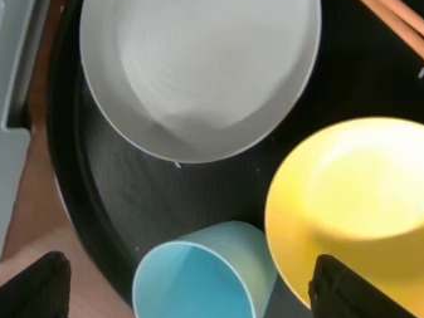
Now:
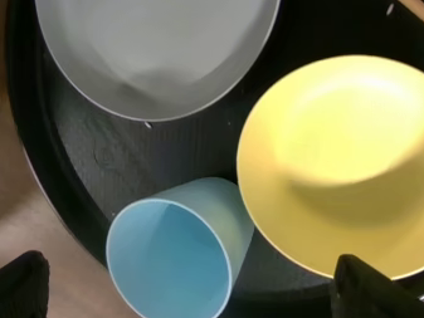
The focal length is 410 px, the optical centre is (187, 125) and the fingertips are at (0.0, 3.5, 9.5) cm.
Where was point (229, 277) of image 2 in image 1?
out of view
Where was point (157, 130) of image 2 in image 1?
[187, 171]
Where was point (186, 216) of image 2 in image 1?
[212, 260]
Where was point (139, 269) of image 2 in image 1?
[163, 310]
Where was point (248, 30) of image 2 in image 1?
[282, 82]
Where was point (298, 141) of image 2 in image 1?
[326, 194]
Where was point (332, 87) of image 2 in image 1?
[363, 145]
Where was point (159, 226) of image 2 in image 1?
[184, 268]
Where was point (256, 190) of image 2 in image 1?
[282, 238]
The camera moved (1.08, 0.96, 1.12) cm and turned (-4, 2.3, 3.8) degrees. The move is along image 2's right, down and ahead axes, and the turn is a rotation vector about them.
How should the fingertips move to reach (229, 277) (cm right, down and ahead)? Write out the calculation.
Match in image 1: out of view, so can't triangulate
Depth by eye ≈ 20.6 cm
Right of the camera = (x - centre x) × depth / focal length = (229 - 187) × 20.6 / 410 = 2.1 cm
Down from the camera = (y - centre y) × depth / focal length = (277 - 125) × 20.6 / 410 = 7.6 cm
From the fingertips = (right, down, depth) - fingertips = (2.1, 7.6, 20.6) - (0.0, 3.5, 9.5) = (2.1, 4.1, 11.1) cm
Would the fingertips close on that exact spot? no
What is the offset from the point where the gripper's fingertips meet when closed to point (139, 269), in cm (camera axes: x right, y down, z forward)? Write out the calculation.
Match in image 1: (163, 310)
Lens distortion: small
Without the rotation = (163, 310) rotated by (4, -2.3, -3.8) degrees = (158, 279)
Disparity in x = 158 - 139 = 19 px
Pixels from centre = 158 - 187 = -29 px
Depth = (focal length × move right - pixels from centre × move ahead) / disparity = (410 × 1.08 - (-29) × 1.12) / 19 = (442.8 - (-32.48)) / 19 = 475.28 / 19 = 25.0 cm
Right of the camera = (x - centre x) × depth / focal length = (139 - 187) × 25.0 / 410 = -2.9 cm
Down from the camera = (y - centre y) × depth / focal length = (269 - 125) × 25.0 / 410 = 8.8 cm
From the fingertips = (right, down, depth) - fingertips = (-2.9, 8.8, 25.0) - (0.0, 3.5, 9.5) = (-2.9, 5.3, 15.5) cm
Would the fingertips close on that exact spot? no
